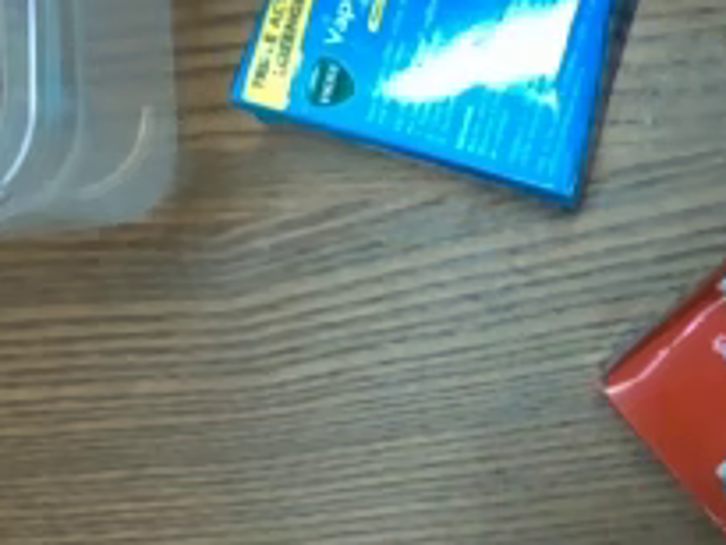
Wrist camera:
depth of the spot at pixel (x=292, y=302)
29.0 centimeters
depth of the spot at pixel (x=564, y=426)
27.5 centimeters
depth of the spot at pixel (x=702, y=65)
27.2 centimeters
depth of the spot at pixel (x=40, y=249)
30.4 centimeters
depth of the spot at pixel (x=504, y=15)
24.9 centimeters
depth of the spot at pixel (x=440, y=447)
28.1 centimeters
